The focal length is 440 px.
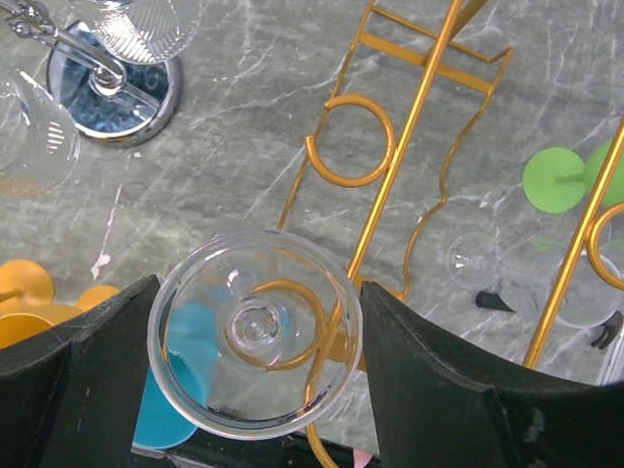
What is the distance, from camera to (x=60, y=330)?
91 mm

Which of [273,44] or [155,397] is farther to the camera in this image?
[273,44]

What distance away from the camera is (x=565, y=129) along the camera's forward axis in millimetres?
520

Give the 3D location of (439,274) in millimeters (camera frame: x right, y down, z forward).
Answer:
(146, 47, 517)

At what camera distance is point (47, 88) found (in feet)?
1.488

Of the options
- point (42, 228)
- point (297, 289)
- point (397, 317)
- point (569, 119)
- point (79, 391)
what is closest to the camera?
point (79, 391)

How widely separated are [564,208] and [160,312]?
0.515 meters

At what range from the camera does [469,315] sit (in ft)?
1.717

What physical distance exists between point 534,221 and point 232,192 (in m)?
0.349

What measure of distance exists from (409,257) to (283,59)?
0.266 meters

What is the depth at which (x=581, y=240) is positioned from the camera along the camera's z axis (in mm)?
174

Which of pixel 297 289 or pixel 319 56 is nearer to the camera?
pixel 297 289

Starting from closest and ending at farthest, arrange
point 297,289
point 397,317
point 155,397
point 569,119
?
point 397,317 → point 297,289 → point 155,397 → point 569,119

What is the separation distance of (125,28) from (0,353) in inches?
7.56

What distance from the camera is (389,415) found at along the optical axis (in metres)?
0.104

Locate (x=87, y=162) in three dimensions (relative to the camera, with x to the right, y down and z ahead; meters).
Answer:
(-0.257, -0.082, 0.476)

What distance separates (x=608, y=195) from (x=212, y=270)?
38.8 centimetres

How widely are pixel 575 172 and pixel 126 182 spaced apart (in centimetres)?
51.2

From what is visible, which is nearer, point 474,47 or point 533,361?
point 533,361

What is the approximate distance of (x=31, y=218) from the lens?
474 mm

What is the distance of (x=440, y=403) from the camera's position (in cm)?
7.3

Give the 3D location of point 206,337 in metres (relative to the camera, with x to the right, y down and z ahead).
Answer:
(-0.040, 0.040, 0.163)

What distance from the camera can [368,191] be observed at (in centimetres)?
50.4
